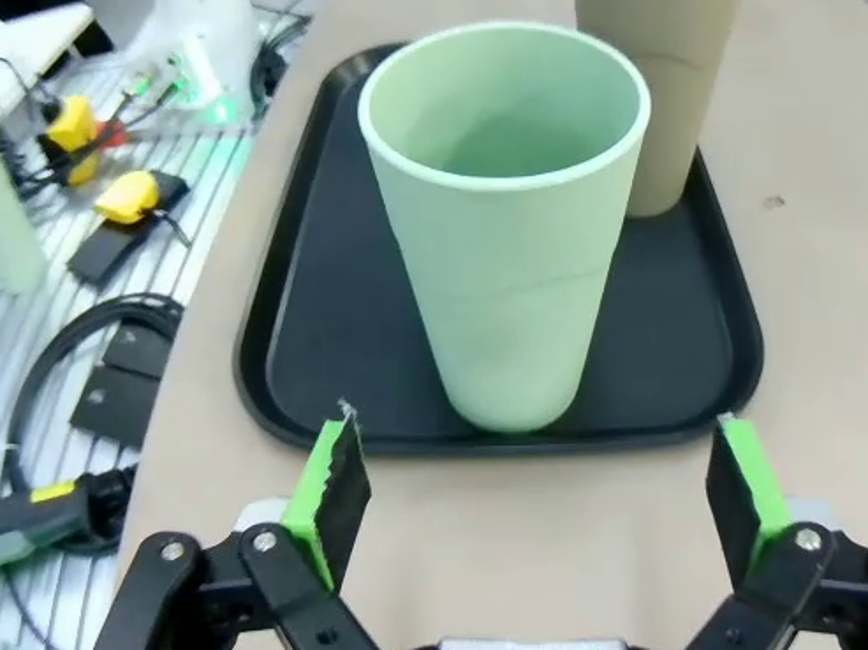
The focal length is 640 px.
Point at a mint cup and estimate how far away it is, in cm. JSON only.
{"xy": [502, 125], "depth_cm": 23.8}
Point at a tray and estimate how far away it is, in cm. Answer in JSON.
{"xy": [333, 332], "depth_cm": 32.1}
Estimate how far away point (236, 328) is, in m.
0.32
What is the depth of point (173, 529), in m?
0.24
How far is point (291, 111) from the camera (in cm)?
45.4
